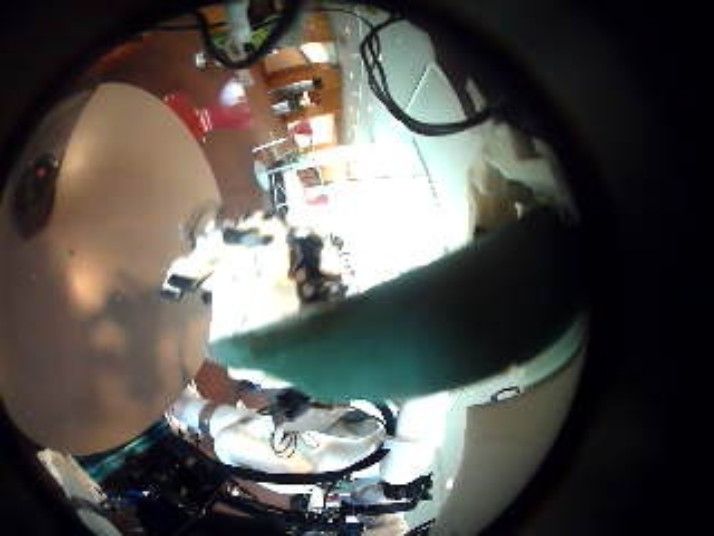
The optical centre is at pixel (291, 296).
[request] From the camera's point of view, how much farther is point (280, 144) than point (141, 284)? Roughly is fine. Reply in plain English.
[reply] The extra depth of point (280, 144) over point (141, 284) is 2.7 m.
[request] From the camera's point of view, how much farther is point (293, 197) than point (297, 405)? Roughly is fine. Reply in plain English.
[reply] The extra depth of point (293, 197) over point (297, 405) is 2.9 m.
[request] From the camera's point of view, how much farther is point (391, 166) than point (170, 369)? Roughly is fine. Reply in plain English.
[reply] The extra depth of point (391, 166) over point (170, 369) is 2.4 m.
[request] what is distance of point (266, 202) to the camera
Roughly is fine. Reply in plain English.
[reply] Point (266, 202) is at a depth of 2.8 m.
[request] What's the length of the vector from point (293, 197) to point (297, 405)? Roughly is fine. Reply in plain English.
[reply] Point (297, 405) lies at a distance from point (293, 197) of about 3.6 m.
